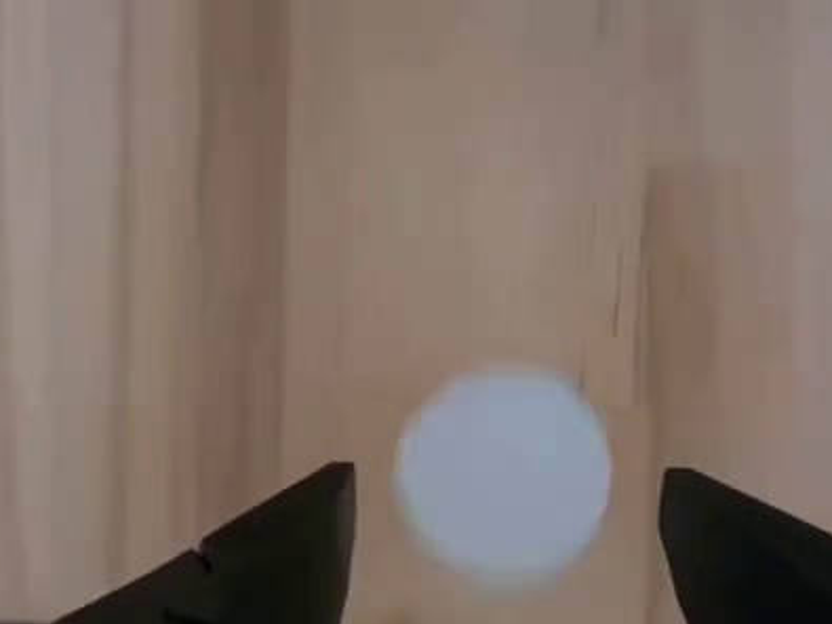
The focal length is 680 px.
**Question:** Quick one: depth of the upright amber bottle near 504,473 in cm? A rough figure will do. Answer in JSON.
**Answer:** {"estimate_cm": 14}

